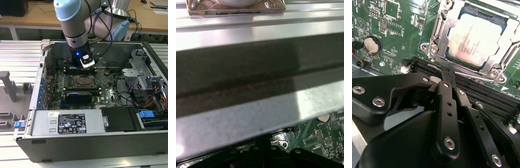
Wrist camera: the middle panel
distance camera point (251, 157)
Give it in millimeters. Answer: 91
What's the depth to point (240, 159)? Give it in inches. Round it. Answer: 4
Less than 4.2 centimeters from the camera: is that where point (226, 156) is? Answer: no
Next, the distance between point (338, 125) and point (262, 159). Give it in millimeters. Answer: 166
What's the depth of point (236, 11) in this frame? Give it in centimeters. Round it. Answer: 22
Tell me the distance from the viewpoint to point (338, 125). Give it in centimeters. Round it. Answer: 21
